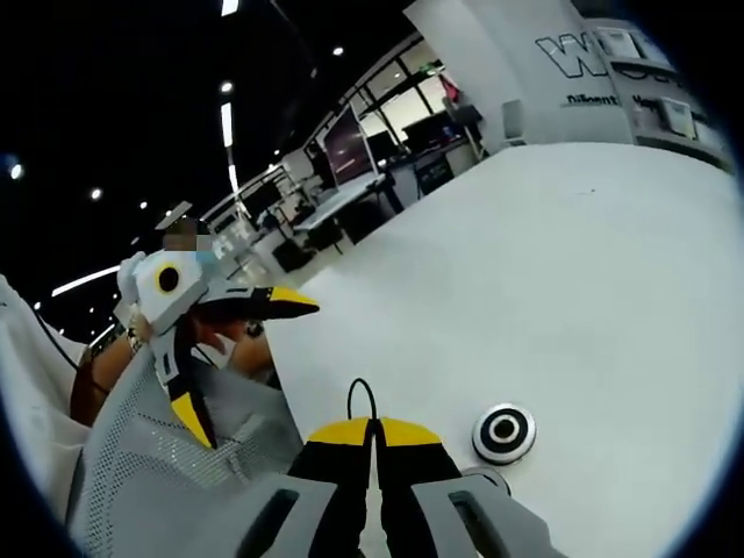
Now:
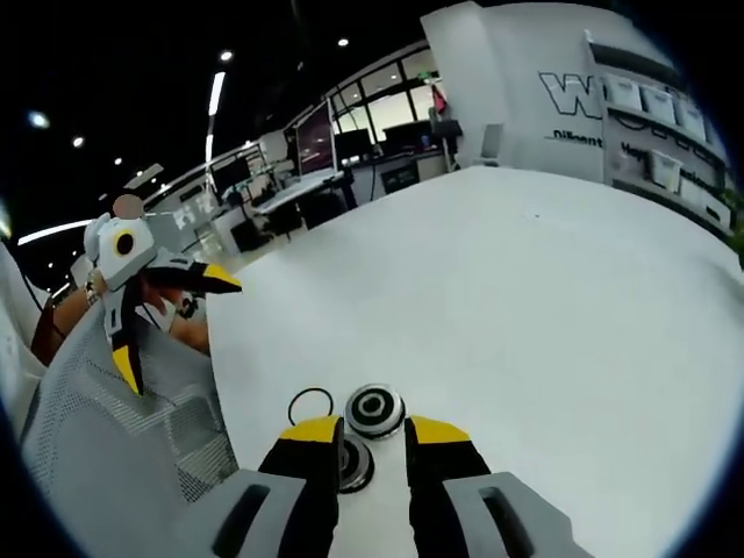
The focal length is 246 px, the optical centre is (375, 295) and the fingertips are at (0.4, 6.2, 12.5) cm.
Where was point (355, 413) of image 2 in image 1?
[484, 438]
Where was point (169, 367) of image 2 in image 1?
[238, 409]
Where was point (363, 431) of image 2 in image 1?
[494, 460]
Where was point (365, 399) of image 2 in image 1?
[496, 421]
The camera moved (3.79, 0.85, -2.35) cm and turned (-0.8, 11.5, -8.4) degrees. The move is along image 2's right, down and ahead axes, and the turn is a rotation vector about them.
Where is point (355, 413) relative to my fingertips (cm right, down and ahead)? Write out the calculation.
Match in image 1: (484, 438)
Lens distortion: too large to triangulate
Estimated depth: about 16.0 cm
Right of the camera: about -1.4 cm
Down from the camera: about 8.3 cm
From the fingertips = (right, down, depth) - fingertips = (-1.4, 8.3, 16.0) - (0.4, 6.2, 12.5) = (-1.8, 2.1, 3.5) cm
Would the fingertips close on that exact spot? no
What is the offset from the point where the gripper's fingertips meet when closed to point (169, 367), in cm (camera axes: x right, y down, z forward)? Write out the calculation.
Match in image 1: (238, 409)
Lens distortion: too large to triangulate
Estimated depth: about 20.7 cm
Right of the camera: about -24.5 cm
Down from the camera: about 8.6 cm
From the fingertips = (right, down, depth) - fingertips = (-24.5, 8.6, 20.7) - (0.4, 6.2, 12.5) = (-24.9, 2.4, 8.2) cm
Would the fingertips close on that exact spot? no
